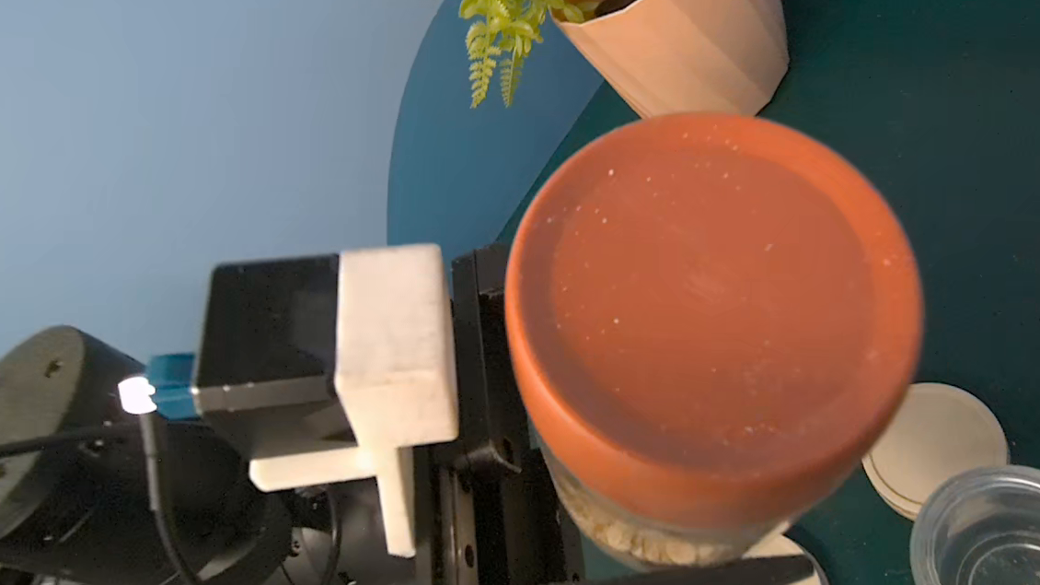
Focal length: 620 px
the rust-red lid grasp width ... 6.5 cm
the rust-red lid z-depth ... 10.1 cm
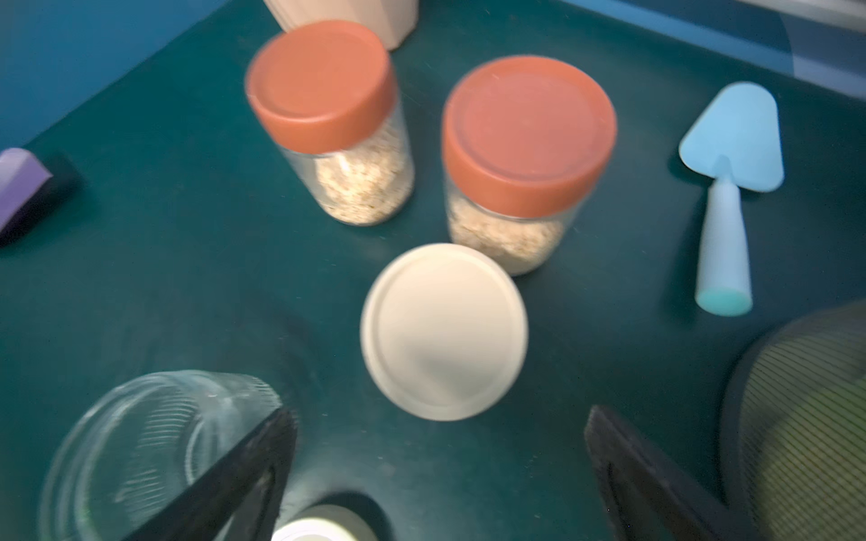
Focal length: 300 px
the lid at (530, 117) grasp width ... 7.8 cm
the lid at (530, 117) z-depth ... 14.4 cm
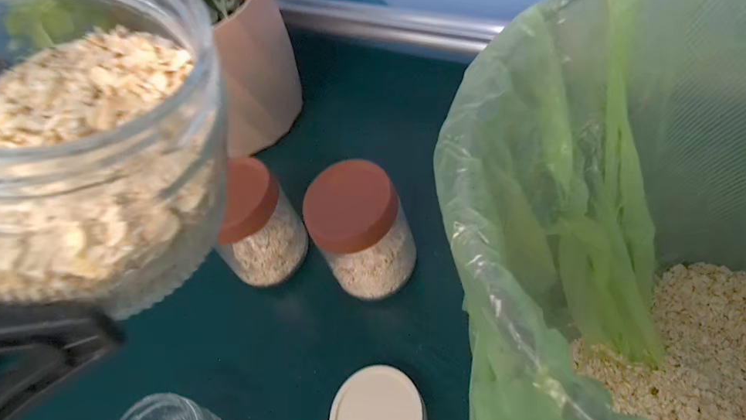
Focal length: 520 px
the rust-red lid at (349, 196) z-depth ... 45.2 cm
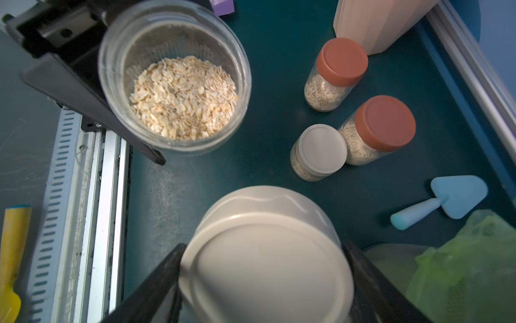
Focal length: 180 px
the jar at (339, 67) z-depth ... 29.7 cm
